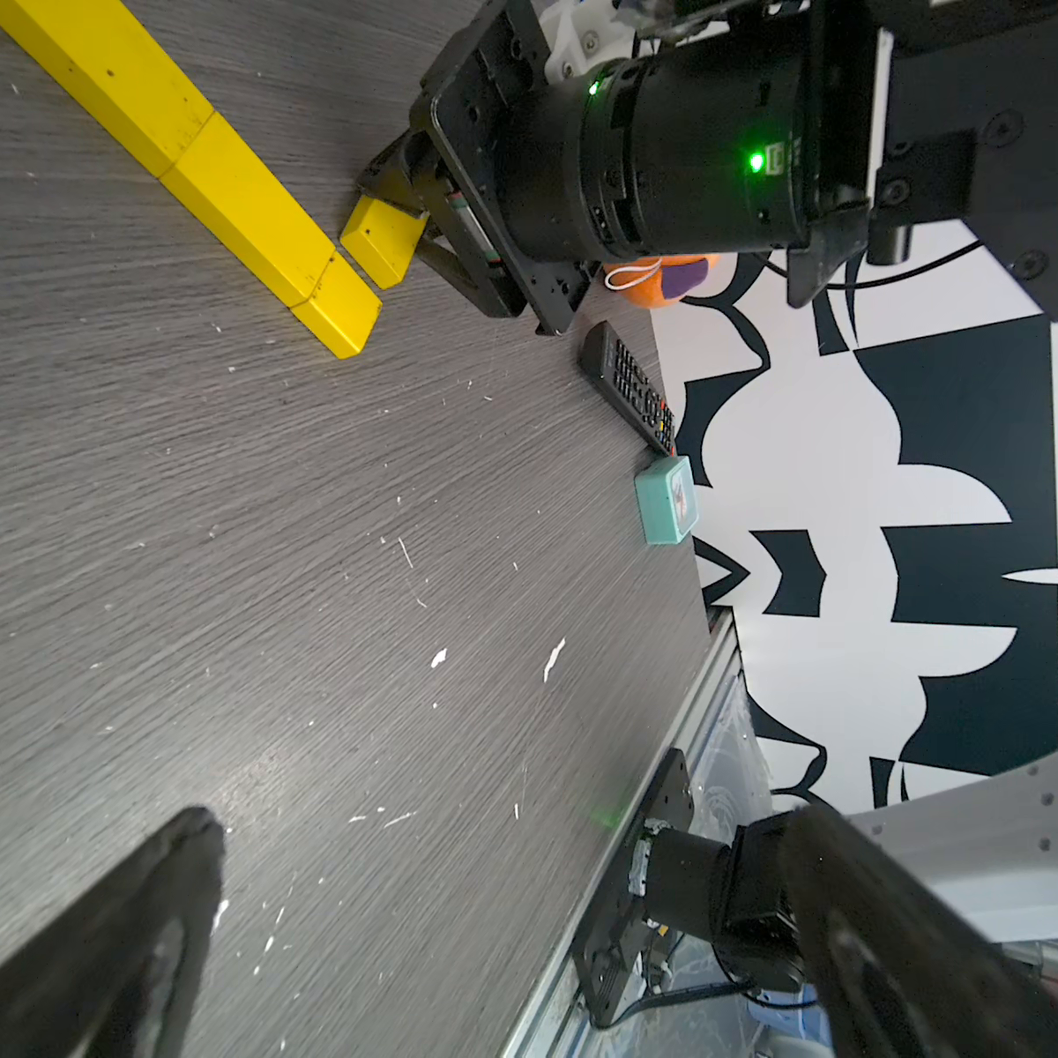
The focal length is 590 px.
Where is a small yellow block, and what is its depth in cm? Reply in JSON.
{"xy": [381, 236], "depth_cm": 27.5}
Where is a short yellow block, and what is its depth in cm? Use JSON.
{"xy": [222, 182], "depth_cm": 21.6}
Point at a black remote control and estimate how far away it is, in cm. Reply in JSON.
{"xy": [610, 365], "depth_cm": 44.6}
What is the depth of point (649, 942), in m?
0.45
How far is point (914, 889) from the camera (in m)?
0.08
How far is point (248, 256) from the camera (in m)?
0.23
